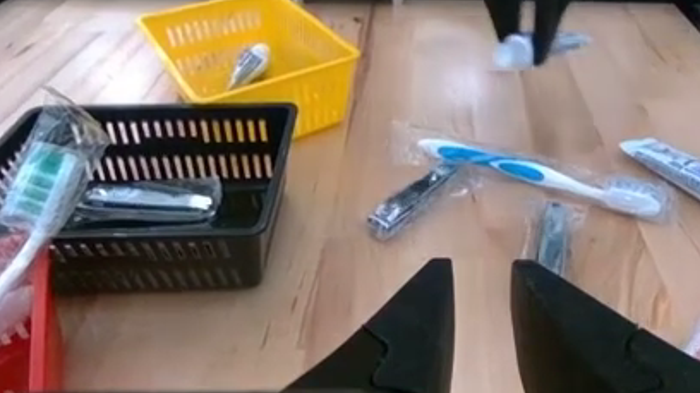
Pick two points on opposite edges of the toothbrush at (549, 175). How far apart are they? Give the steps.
True size: about 16.0 cm
Endpoints: (418, 143), (663, 204)
Size in the image = sqrt((663 - 418)^2 + (204 - 143)^2) = 252 px
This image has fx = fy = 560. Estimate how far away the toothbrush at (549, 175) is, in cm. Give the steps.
Distance from the camera = focal length * true size / size in the image = 560 * 16.0 / 252 = 35.6 cm
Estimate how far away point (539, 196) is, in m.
0.35
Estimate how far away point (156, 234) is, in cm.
24.3
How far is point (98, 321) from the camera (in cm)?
26.6
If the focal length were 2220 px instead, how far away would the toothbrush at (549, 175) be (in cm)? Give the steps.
Distance from the camera = focal length * true size / size in the image = 2220 * 16.0 / 252 = 141.0 cm
